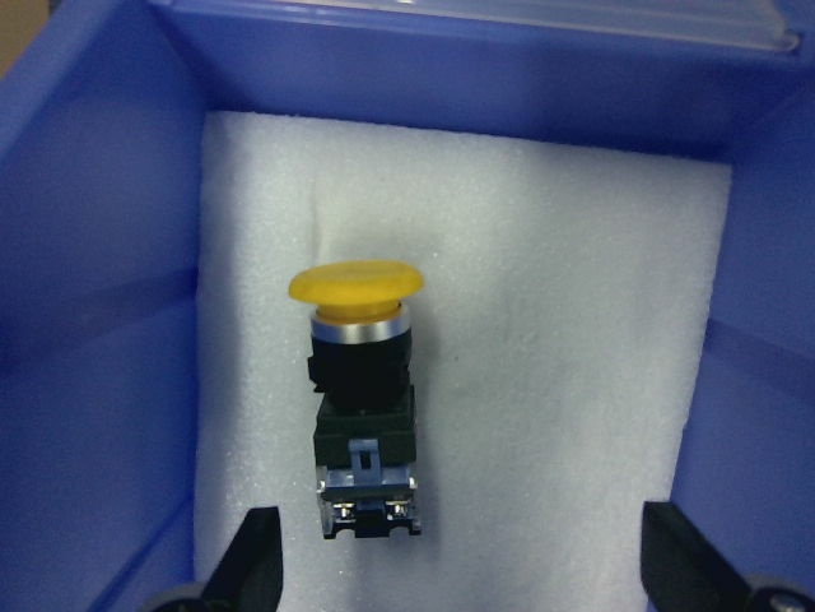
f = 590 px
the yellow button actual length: 3.6 cm
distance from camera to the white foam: 19.5 cm
